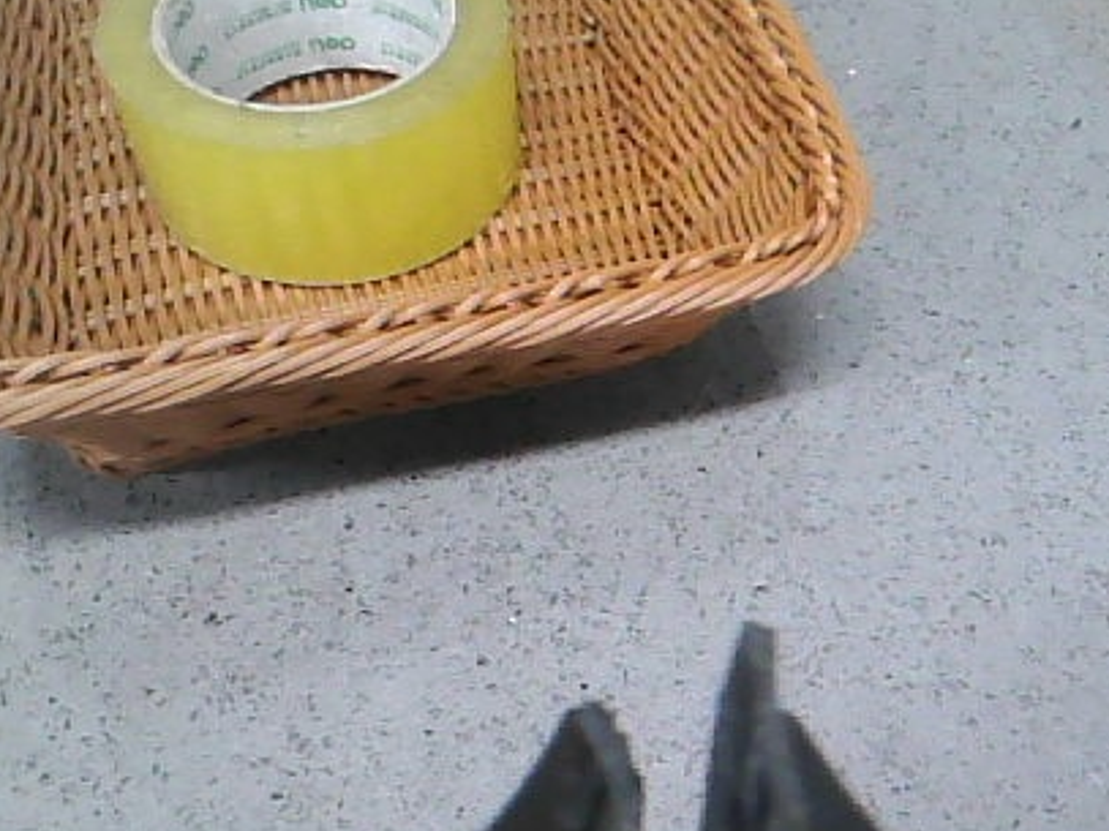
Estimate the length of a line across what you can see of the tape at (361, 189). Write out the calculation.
True size ≈ 10.4 cm
Opposite edges: (113, 93), (516, 93)
Apparent size = 516 − 113 = 403 px
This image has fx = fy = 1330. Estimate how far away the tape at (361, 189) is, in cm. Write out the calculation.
Depth = focal length × true size / apparent size = 1330 × 10.4 / 403 = 34.3 cm
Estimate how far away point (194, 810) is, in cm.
30.4
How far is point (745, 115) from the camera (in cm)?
37.6
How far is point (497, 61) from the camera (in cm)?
36.2
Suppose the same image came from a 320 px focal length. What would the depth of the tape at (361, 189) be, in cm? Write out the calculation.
Depth = focal length × true size / apparent size = 320 × 10.4 / 403 = 8.3 cm
